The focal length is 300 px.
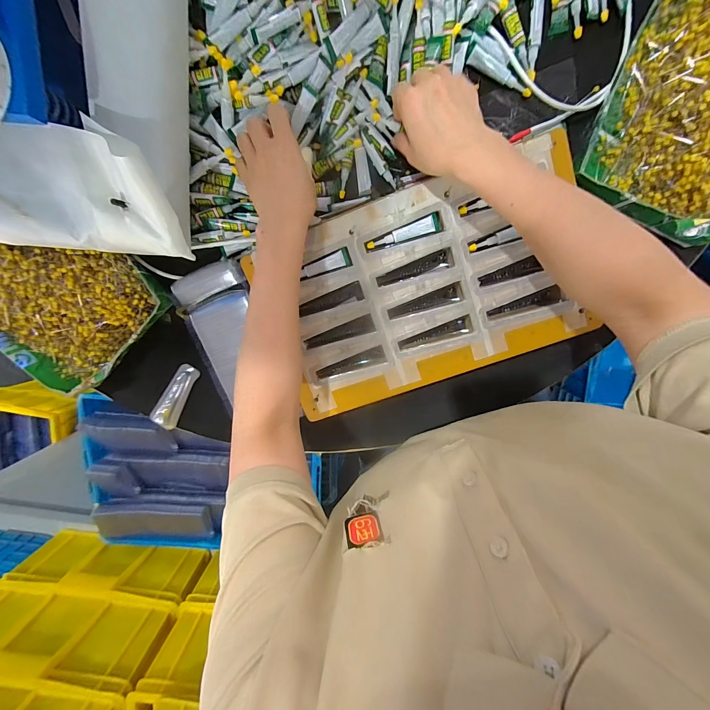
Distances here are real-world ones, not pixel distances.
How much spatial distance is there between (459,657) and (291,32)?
1.758 feet

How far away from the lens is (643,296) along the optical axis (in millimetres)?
245

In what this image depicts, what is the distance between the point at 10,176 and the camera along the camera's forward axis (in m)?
0.311

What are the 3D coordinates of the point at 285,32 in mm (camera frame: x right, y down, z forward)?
(-73, -337, 317)

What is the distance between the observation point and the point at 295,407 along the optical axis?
315mm

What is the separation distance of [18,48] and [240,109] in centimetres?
17.5

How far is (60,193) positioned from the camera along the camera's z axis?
0.308 metres

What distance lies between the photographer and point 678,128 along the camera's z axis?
330mm

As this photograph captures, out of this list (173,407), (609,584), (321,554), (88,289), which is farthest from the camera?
(173,407)

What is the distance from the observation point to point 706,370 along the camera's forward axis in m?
0.193

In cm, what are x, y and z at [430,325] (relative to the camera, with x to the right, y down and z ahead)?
(9.3, -3.6, 37.2)

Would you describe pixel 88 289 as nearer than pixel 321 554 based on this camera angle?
No

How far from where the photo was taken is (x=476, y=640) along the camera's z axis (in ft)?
0.493

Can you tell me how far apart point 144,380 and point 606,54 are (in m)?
0.701

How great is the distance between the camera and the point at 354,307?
1.225ft

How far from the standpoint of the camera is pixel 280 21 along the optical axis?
310 millimetres

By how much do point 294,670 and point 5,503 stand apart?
1091 mm

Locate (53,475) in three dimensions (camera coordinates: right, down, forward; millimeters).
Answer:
(-962, 386, 970)

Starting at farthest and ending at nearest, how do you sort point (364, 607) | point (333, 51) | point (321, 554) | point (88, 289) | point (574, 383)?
point (574, 383) > point (88, 289) > point (333, 51) > point (321, 554) > point (364, 607)

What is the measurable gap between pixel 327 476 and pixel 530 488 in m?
0.629

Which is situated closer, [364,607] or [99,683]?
[364,607]

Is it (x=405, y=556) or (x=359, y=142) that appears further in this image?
(x=359, y=142)

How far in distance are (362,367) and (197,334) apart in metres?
0.224
